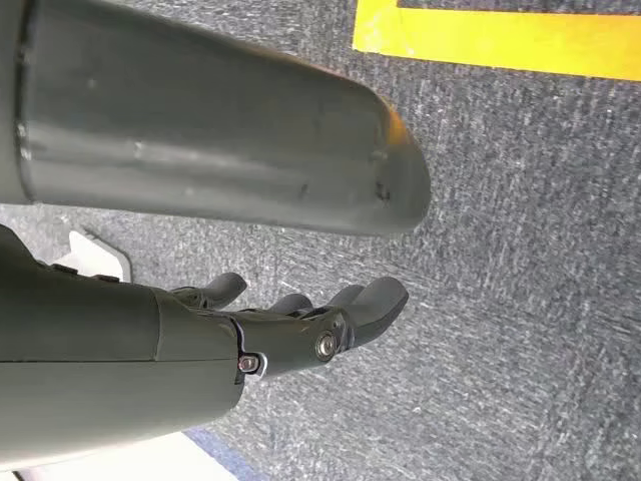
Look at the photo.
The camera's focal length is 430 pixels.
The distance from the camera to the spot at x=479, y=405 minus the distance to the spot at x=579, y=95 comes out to 10 cm.
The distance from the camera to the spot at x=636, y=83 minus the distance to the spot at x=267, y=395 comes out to -26 cm.
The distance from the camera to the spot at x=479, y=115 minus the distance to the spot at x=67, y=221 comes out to -39 cm.
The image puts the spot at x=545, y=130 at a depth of 36 cm.
